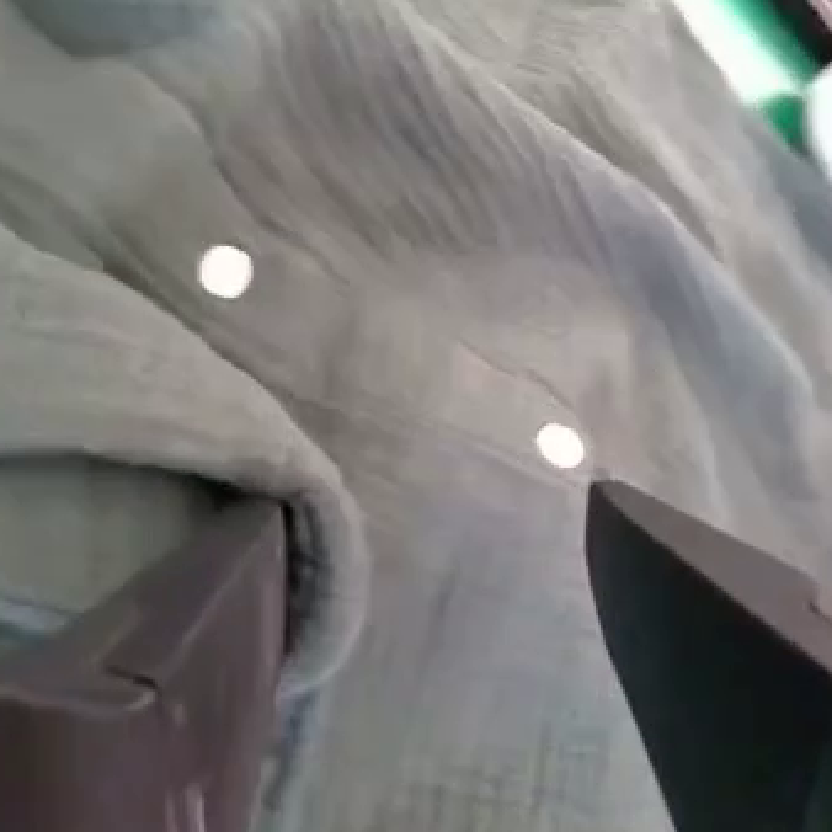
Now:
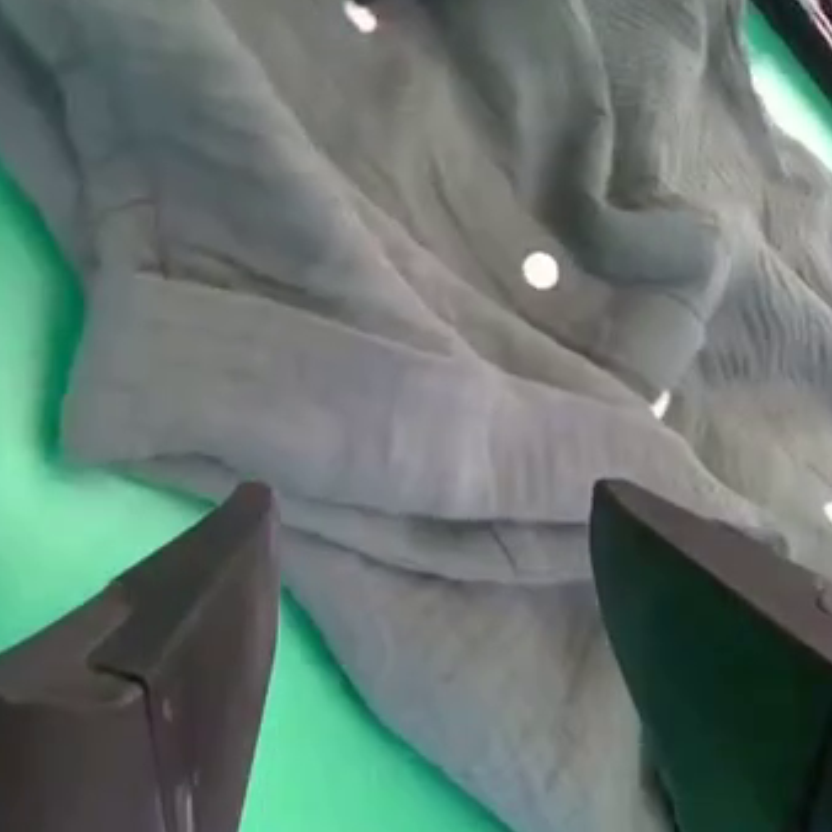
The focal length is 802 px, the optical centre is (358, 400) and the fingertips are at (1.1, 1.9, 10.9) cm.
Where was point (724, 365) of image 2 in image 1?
[401, 225]
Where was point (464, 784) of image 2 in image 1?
out of view
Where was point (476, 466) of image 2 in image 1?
out of view
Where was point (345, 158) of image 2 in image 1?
out of view
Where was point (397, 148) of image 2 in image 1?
out of view
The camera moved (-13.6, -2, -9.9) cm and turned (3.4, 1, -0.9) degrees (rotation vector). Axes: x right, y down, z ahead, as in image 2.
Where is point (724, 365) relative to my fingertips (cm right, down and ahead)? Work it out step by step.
Same point in image 1: (401, 225)
Lens distortion: small
Without the rotation = (401, 225) rotated by (-3.4, -1, 0.9) degrees = (389, 275)
Disparity in x = 389 - 724 = -335 px
Pixels from centre = 389 - 358 = 31 px
Depth = (focal length * move right - pixels from centre * move ahead) / disparity = (802 * (-13.6) - 31 * (-9.9)) / (-335) = (-10907.2 - (-306.9)) / (-335) = -10600.3 / (-335) = 31.6 cm
Right of the camera = (x - centre x) * depth / focal length = (724 - 358) * 31.6 / 802 = 14.4 cm
Down from the camera = (y - centre y) * depth / focal length = (365 - 400) * 31.6 / 802 = -1.4 cm
From the fingertips = (right, down, depth) - fingertips = (14.4, -1.4, 31.6) - (1.1, 1.9, 10.9) = (13.3, -3.3, 20.7) cm
Would the fingertips close on that exact spot? no
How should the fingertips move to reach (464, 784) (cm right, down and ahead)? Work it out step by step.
Same point in image 1: out of view, so can't triangulate
Depth ≈ 20.0 cm
Right of the camera = (x - centre x) * depth / focal length = (464 - 358) * 20.0 / 802 = 2.6 cm
Down from the camera = (y - centre y) * depth / focal length = (784 - 400) * 20.0 / 802 = 9.6 cm
From the fingertips = (right, down, depth) - fingertips = (2.6, 9.6, 20.0) - (1.1, 1.9, 10.9) = (1.5, 7.7, 9.1) cm
Would the fingertips close on that exact spot? no
